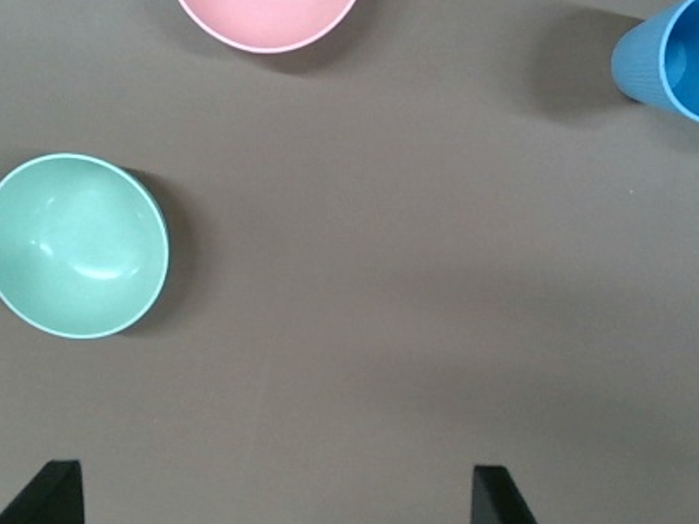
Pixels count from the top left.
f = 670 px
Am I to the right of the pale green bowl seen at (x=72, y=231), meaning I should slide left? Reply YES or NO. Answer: YES
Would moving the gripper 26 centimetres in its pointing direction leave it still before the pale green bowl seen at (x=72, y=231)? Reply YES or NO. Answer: YES
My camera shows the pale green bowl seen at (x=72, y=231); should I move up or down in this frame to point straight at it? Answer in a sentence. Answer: Go up.
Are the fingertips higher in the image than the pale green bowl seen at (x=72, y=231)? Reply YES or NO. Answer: NO.
